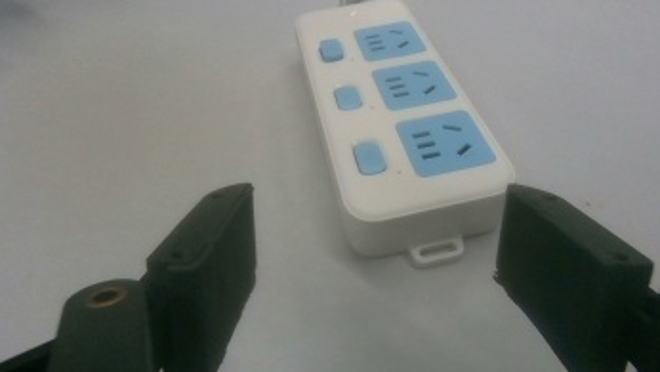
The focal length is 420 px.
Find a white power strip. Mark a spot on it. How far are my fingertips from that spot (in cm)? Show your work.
Where the fingertips would meet: at (373, 207), depth ≈ 11.2 cm
White power strip: at (420, 166), depth ≈ 17.0 cm
Ahead = object depth - fingertip depth = 17.0 - 11.2 = 5.8 cm
Right of the fingertips ≈ 2.4 cm
Down from the fingertips ≈ -1.3 cm
Straight-line distance = √(ahead² + right² + down²) = √(5.8² + 2.4² + (-1.3)²) = 6.4 cm
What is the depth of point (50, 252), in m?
0.192
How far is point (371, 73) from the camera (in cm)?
21.4
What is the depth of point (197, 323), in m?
0.068
